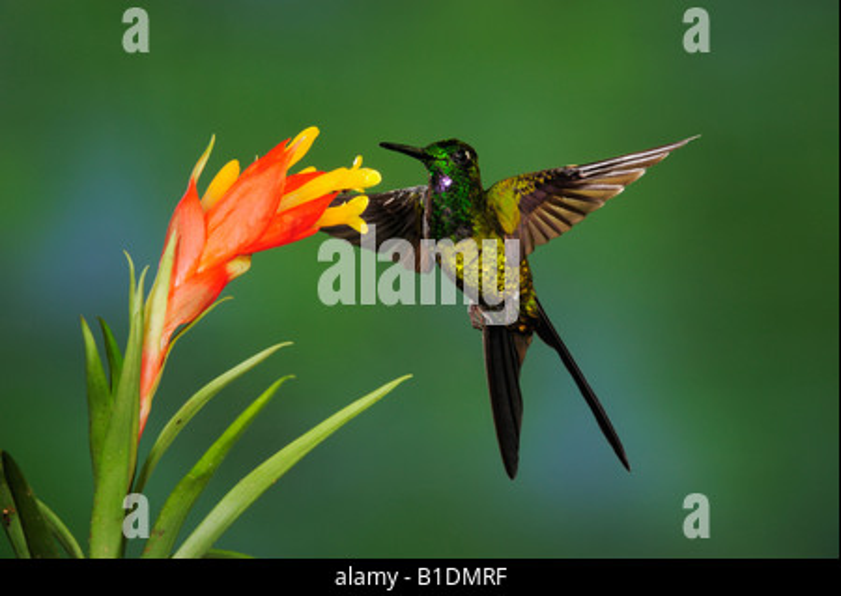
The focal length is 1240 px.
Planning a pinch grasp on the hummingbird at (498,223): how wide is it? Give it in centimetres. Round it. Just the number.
14

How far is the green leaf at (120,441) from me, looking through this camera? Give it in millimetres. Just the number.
370

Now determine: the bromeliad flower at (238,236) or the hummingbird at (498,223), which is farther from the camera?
hummingbird

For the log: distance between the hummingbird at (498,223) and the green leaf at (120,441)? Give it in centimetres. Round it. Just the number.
17

